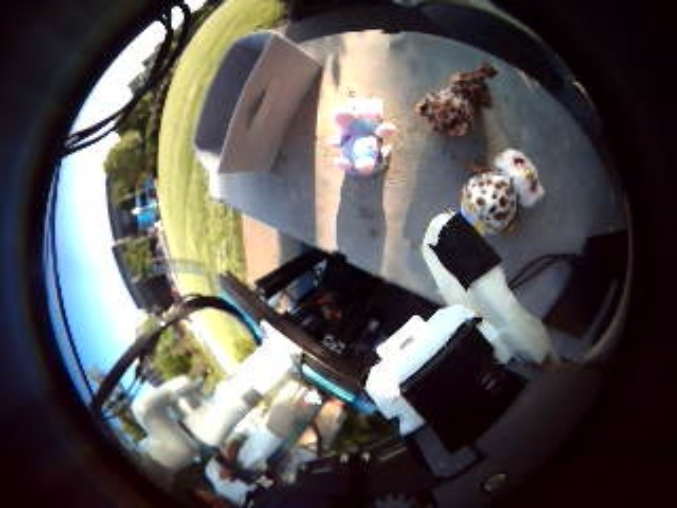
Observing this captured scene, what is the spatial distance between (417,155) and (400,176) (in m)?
0.051

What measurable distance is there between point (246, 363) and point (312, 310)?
0.970 feet

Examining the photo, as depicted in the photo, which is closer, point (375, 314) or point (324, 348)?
point (324, 348)

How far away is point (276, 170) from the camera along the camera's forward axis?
0.415m

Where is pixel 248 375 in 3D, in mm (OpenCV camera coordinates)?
(-207, 292, 281)

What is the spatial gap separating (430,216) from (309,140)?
0.317 metres

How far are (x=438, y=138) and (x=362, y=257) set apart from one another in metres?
0.301

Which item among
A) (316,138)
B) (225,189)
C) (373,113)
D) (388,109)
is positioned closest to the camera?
(373,113)

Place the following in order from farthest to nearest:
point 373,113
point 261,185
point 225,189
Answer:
point 225,189, point 261,185, point 373,113

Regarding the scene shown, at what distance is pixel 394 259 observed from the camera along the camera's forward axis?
35.3cm

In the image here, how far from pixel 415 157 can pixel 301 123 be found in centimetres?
28.1

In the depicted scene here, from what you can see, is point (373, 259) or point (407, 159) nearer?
point (407, 159)

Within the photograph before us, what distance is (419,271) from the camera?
33.3 cm

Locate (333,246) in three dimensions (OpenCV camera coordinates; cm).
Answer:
(-1.2, -0.9, 42.4)

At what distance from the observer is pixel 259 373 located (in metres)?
0.293

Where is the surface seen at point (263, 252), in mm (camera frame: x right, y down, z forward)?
(-748, 30, 1537)

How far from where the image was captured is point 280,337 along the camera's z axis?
0.350 metres

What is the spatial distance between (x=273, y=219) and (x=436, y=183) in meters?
0.457

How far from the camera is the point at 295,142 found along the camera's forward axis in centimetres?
35.4

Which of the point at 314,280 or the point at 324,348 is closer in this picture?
the point at 324,348

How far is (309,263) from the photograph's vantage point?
0.555 m

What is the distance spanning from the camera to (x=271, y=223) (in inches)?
20.06

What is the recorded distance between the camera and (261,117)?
263mm
